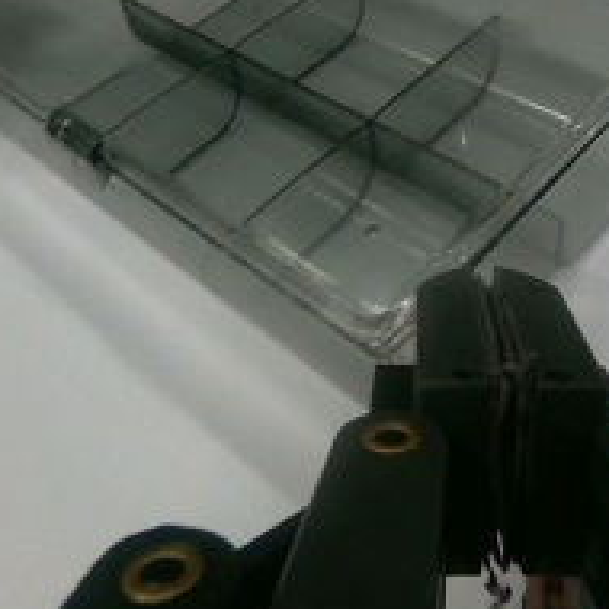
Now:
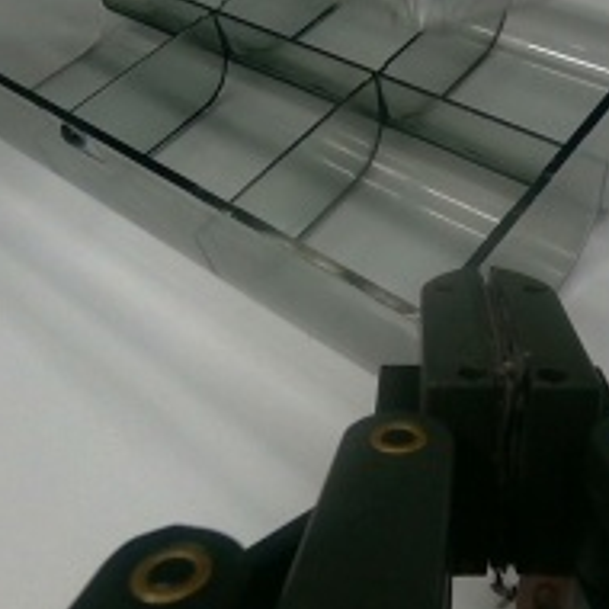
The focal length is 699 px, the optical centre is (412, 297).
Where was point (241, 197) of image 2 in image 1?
[246, 224]
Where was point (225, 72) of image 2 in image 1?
[238, 105]
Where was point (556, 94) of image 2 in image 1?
[532, 147]
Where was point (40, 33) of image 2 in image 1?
[72, 60]
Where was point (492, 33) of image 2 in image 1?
[481, 84]
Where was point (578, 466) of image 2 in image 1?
on the gripper
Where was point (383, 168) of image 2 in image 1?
[371, 205]
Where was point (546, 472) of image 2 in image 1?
on the gripper
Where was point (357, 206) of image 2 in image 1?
[346, 239]
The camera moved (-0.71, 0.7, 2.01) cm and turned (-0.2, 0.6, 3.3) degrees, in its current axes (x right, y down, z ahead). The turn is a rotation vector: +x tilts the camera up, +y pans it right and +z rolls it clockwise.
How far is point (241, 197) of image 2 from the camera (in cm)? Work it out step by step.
In image 1: (246, 224)
Lens distortion: small
With the camera's turn undone = (246, 224) rotated by (0.2, -0.6, -3.3) degrees = (234, 231)
Shift in y = 231 − 197 = 34 px
Pixels from centre = 231 − 297 = -66 px
Depth = (focal length × move down − pixels from centre × move ahead) / shift = (699 × 0.7 − (-66) × 2.01) / 34 = (489.3 − (-132.66)) / 34 = 621.96 / 34 = 18.3 cm
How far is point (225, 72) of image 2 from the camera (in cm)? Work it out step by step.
In image 1: (238, 105)
Lens distortion: small
With the camera's turn undone = (238, 105) rotated by (0.2, -0.6, -3.3) degrees = (219, 112)
Shift in y = 112 − 72 = 40 px
Pixels from centre = 112 − 297 = -185 px
Depth = (focal length × move down − pixels from centre × move ahead) / shift = (699 × 0.7 − (-185) × 2.01) / 40 = (489.3 − (-371.85)) / 40 = 861.15 / 40 = 21.5 cm
